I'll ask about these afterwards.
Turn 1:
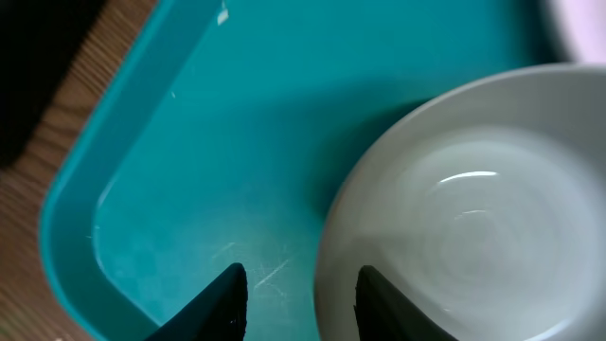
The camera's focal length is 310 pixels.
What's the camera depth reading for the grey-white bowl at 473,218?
around 12.0 cm
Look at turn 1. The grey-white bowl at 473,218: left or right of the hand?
right
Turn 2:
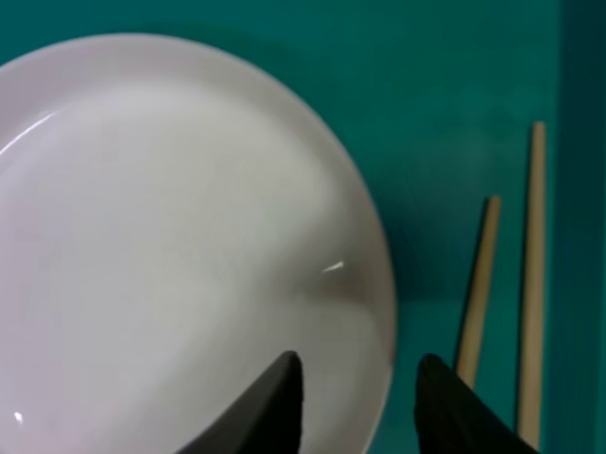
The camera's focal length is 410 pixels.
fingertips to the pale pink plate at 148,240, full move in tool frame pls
7.3 cm left / 0.8 cm up / 5.4 cm forward
